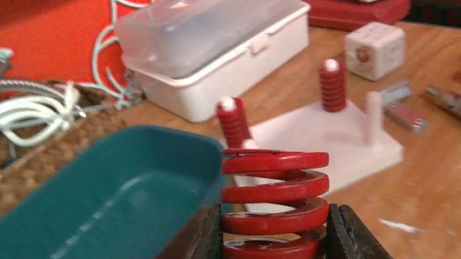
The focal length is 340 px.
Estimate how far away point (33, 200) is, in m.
0.292
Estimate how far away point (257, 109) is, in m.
0.452
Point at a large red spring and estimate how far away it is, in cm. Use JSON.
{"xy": [230, 113], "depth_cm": 34.4}
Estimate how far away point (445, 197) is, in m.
0.291
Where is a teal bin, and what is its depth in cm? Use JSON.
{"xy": [91, 228], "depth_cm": 32.8}
